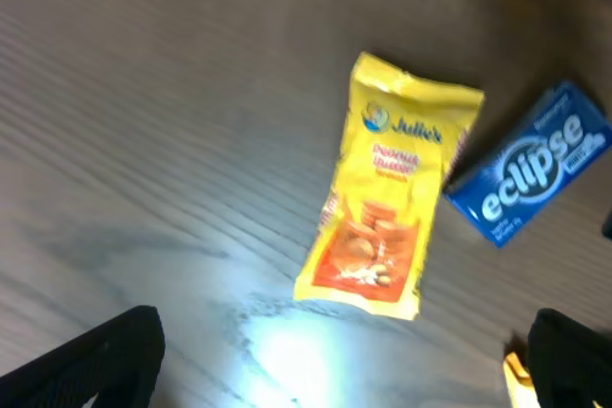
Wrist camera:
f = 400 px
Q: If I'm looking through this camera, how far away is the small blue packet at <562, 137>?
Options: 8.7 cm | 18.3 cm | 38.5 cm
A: 18.3 cm
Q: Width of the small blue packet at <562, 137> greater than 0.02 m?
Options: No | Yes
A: Yes
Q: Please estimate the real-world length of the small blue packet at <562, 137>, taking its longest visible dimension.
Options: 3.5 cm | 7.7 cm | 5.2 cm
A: 7.7 cm
